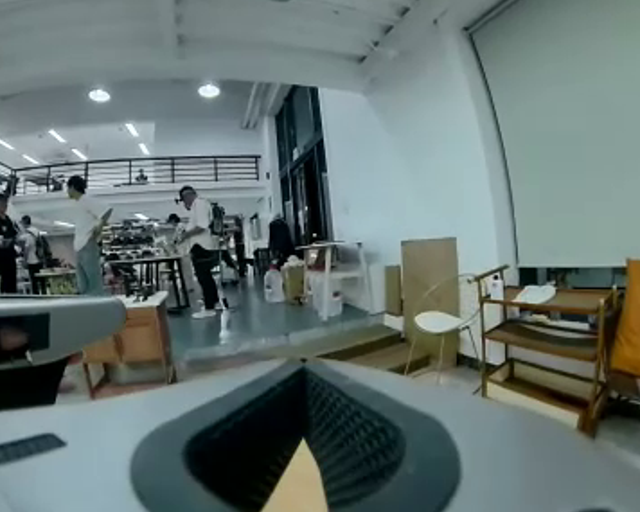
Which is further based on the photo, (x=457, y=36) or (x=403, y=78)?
(x=403, y=78)

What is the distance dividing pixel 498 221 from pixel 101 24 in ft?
10.752

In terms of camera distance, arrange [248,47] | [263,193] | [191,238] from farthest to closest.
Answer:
[263,193], [191,238], [248,47]

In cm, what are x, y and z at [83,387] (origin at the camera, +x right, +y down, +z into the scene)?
(-185.3, 110.9, 164.4)

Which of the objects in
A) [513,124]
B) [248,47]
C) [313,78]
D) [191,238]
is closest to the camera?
[513,124]

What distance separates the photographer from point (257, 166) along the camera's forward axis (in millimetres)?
5109

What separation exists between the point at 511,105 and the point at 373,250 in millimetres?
1927

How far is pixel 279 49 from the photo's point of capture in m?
2.121

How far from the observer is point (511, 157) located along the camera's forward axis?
1.598 m

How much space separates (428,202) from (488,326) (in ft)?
3.482

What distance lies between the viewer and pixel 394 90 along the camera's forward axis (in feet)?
7.423

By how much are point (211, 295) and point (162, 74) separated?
8.209 feet

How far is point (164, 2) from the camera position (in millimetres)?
1153

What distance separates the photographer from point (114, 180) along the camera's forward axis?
13.863 feet

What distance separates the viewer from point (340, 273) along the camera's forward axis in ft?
8.675

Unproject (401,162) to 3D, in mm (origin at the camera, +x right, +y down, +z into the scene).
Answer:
(769, -855, 2375)

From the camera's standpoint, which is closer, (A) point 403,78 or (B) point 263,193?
(A) point 403,78

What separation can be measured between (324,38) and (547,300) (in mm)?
2644

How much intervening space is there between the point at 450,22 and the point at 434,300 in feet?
7.341

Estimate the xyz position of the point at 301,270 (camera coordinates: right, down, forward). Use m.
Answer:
(-0.251, 0.197, 3.637)

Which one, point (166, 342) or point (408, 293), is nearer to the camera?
point (166, 342)

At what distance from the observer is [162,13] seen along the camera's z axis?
1236 mm

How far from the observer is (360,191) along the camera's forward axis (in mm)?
3095
